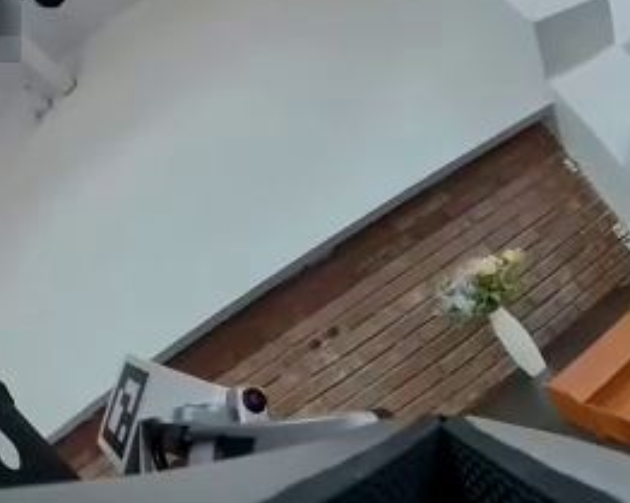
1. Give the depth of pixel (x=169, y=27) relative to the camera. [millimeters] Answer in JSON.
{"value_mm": 1492}
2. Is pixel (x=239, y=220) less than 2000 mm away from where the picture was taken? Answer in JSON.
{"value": true}
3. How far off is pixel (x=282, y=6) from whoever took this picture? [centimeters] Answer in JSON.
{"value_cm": 136.5}
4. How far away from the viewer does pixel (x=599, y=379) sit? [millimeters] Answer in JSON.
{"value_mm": 394}
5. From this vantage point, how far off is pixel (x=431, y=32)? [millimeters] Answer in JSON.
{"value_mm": 1164}
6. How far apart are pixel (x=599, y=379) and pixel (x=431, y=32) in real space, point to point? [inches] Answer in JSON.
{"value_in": 49.8}
